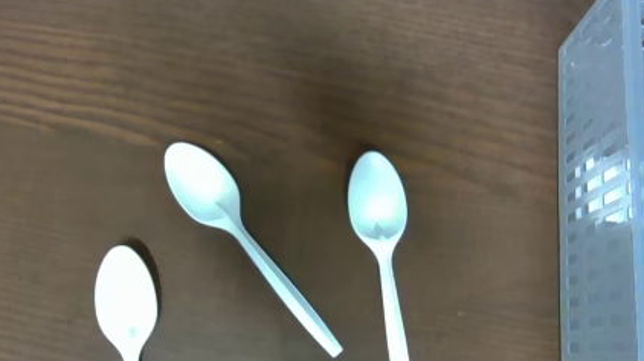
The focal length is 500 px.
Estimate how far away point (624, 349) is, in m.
0.236
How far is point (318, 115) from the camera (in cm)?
34.4
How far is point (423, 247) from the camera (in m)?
0.323
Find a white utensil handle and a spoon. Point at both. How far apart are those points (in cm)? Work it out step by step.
White utensil handle: pixel (295, 300), depth ≈ 31.2 cm
Spoon: pixel (203, 185), depth ≈ 32.1 cm
Gap in the image plane ≈ 9.4 cm
Depth gap = 32.1 - 31.2 = 0.9 cm
Total distance = sqrt(gap in the image plane^2 + depth gap^2) = sqrt(9.4^2 + 0.9^2) = 9.4 cm
